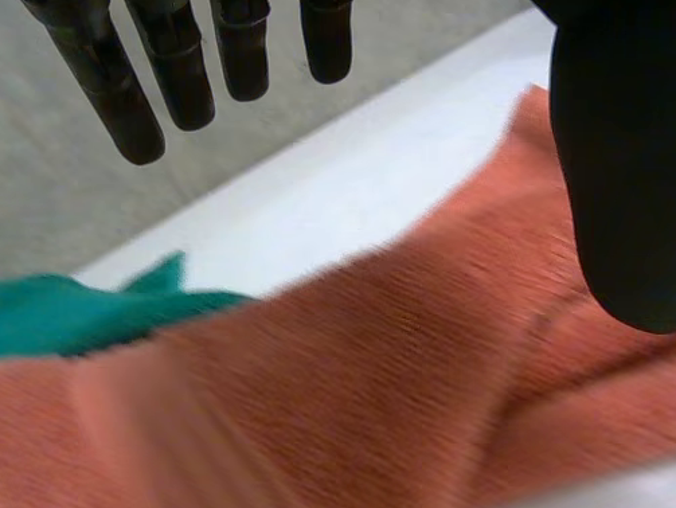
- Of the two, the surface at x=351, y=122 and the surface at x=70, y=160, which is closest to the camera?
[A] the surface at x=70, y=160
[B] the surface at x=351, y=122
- [A]
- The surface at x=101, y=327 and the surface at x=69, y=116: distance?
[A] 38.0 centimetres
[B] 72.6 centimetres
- [A]
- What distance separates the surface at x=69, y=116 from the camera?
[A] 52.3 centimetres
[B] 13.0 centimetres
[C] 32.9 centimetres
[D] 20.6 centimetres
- [A]
